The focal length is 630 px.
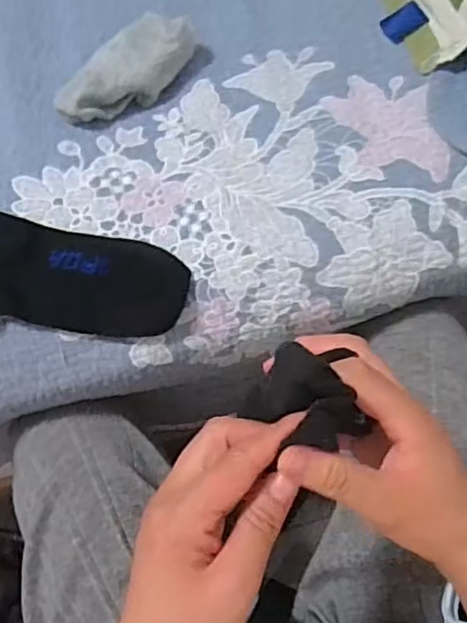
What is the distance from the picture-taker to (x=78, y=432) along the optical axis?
20.99 inches

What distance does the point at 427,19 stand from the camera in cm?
55.9

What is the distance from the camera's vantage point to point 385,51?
56.3cm

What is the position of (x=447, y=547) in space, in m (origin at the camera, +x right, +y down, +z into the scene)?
(0.099, 0.109, 0.278)

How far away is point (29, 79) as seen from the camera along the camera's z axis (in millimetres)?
589

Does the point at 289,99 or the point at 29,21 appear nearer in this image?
the point at 289,99

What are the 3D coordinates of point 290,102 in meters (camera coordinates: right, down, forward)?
(0.048, -0.171, 0.549)

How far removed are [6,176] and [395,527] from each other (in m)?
0.43

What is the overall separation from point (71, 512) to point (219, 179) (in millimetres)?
294

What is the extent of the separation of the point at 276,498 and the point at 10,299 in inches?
12.19

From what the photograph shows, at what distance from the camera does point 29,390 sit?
506 millimetres

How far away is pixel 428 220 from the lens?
503 millimetres

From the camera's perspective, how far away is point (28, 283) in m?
0.51

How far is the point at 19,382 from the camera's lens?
1.648ft

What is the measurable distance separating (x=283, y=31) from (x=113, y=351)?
322 millimetres

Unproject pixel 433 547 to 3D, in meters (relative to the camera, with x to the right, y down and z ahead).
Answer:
(0.092, 0.109, 0.278)

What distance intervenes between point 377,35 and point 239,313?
0.907ft

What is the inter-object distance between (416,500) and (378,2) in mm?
470

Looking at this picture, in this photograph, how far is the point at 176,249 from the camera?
0.51 meters
